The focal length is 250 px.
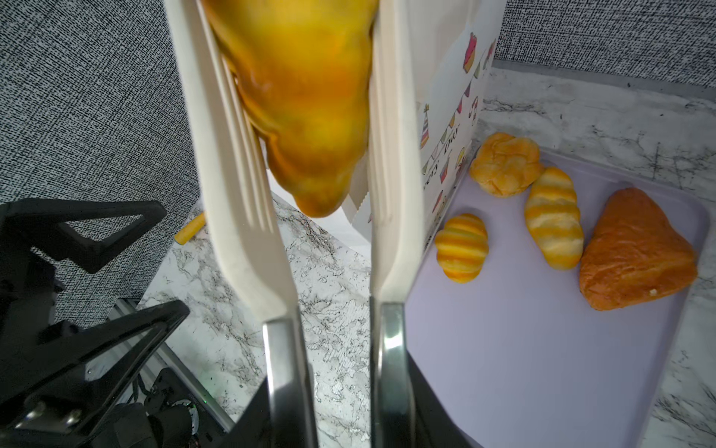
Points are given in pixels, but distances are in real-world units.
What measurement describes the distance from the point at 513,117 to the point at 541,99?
4.8cm

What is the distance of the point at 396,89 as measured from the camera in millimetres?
65

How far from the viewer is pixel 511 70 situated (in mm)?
437

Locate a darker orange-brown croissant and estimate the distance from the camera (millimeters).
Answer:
(635, 252), 276 millimeters

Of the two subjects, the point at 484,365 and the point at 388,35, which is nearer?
the point at 388,35

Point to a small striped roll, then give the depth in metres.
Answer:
(461, 246), 0.332 metres

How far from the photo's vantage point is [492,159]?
0.353m

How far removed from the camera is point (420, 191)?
65 millimetres

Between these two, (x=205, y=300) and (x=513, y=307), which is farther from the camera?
(x=205, y=300)

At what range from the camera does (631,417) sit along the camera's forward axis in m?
0.269

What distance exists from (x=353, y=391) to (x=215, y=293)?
310mm

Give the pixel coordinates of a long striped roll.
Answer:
(554, 217)

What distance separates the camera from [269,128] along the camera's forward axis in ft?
0.257

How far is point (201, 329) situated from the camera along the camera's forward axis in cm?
47.6

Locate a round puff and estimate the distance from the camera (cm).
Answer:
(505,162), 34.4 cm

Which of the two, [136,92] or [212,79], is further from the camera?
[136,92]

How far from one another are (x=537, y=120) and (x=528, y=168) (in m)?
0.115

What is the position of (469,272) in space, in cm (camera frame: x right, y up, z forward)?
(16.3, -7.2, 33.6)

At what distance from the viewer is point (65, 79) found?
39.8cm

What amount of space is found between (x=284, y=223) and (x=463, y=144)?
0.334 meters

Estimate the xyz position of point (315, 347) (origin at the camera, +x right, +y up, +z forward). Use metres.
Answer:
(-0.051, -0.197, 0.400)
